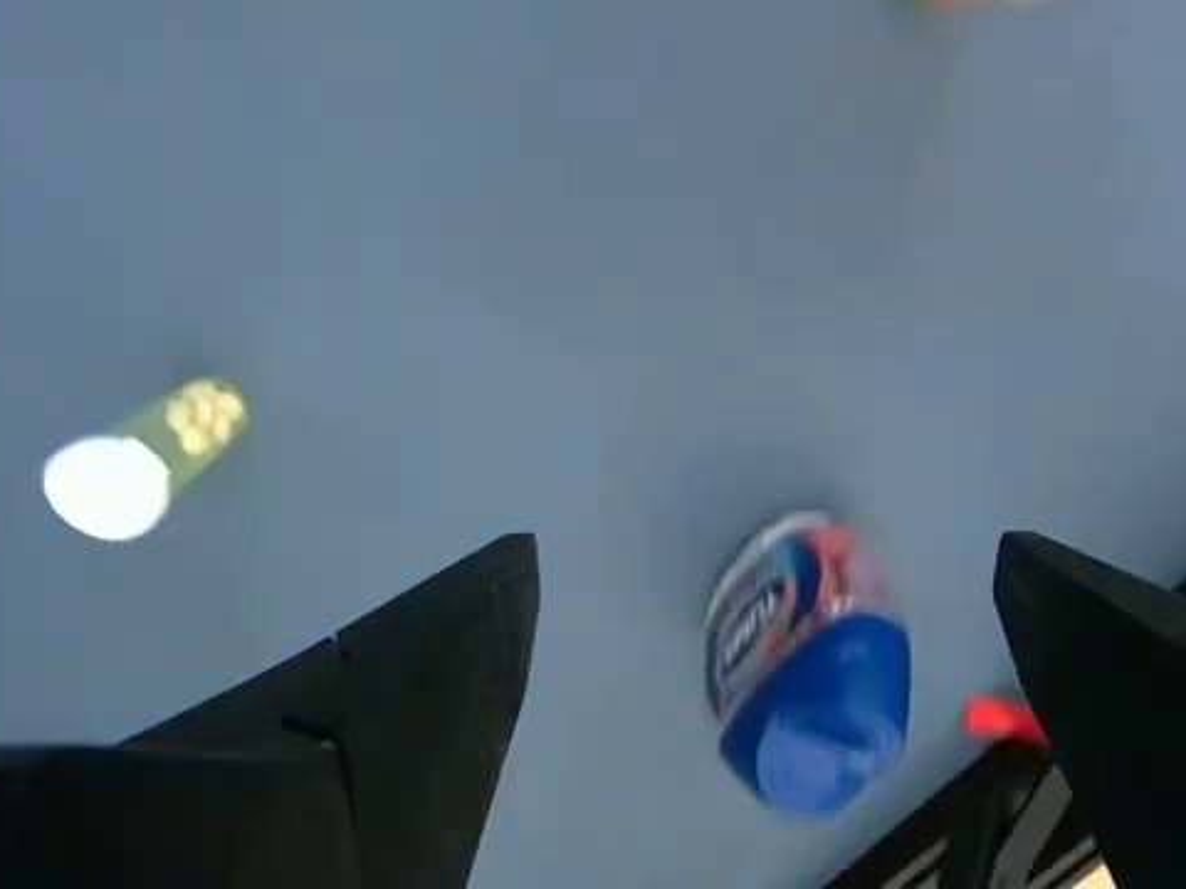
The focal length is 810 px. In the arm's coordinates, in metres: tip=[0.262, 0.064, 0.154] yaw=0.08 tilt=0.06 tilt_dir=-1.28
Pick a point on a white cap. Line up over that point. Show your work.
White cap: at (105, 477)
Going straight down, the gripper lands at: (741, 288)
Error right in the image: about -0.166 m
Error up in the image: about -0.033 m
Image right, in the arm's axes = (cos(yaw), sin(yaw)) = (cos(0.08), sin(0.08)) = (0.997, 0.080)
Image up, in the arm's axes = (-sin(yaw), cos(yaw)) = (-0.080, 0.997)
Move = error right * image right + error up * image up = -0.166 * (0.997, 0.080) + (-0.033) * (-0.080, 0.997) = (-0.163, -0.046) m
New position = tip + move = (0.262, 0.064) + (-0.163, -0.046) = (0.099, 0.018) m
Distance to move = sqrt((-0.163)^2 + (-0.046)^2) = 0.169 m
Lined up to begin with (within 0.02 m)? 0.169 >= 0.02, so no
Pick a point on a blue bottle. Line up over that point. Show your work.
Blue bottle: at (806, 640)
Going straight down, the gripper lands at: (741, 288)
Error right in the image: about 0.016 m
Error up in the image: about -0.084 m
Image right, in the arm's axes = (cos(yaw), sin(yaw)) = (cos(0.08), sin(0.08)) = (0.997, 0.080)
Image up, in the arm's axes = (-sin(yaw), cos(yaw)) = (-0.080, 0.997)
Move = error right * image right + error up * image up = 0.016 * (0.997, 0.080) + (-0.084) * (-0.080, 0.997) = (0.023, -0.082) m
New position = tip + move = (0.262, 0.064) + (0.023, -0.082) = (0.285, -0.018) m
Distance to move = sqrt(0.023^2 + (-0.082)^2) = 0.085 m
Lined up to begin with (within 0.02 m)? 0.085 >= 0.02, so no
